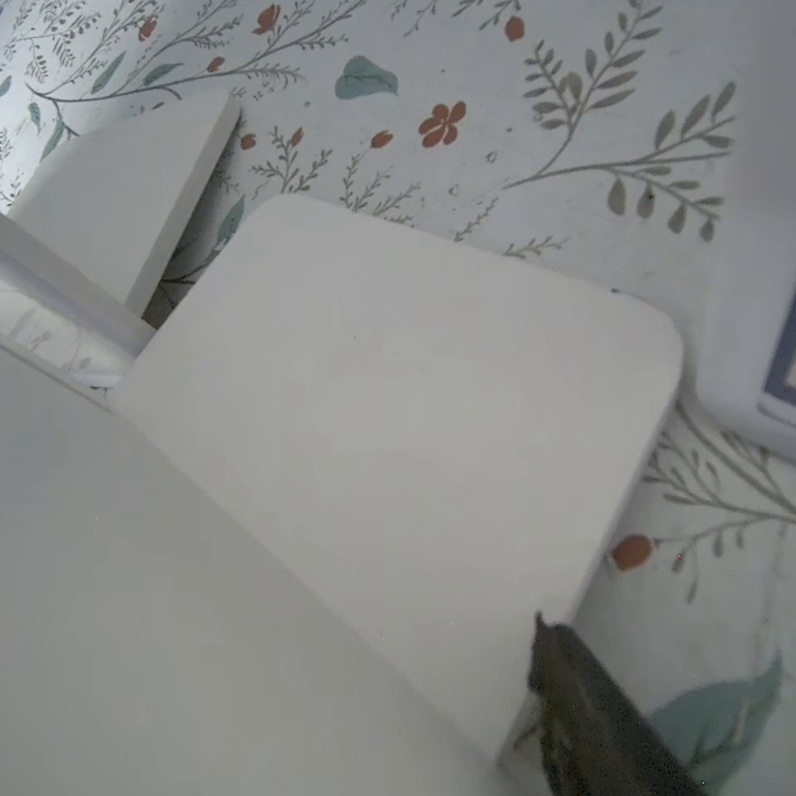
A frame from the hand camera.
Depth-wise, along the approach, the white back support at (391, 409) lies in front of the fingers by 0.07 m.
